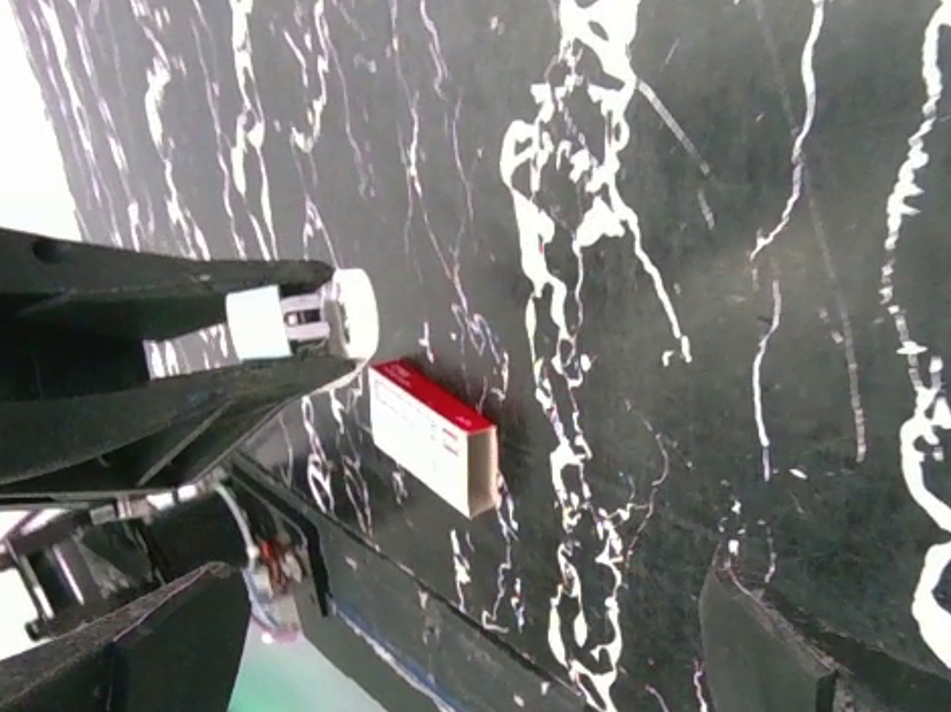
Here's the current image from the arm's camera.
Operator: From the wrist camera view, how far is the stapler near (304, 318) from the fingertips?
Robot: 141 mm
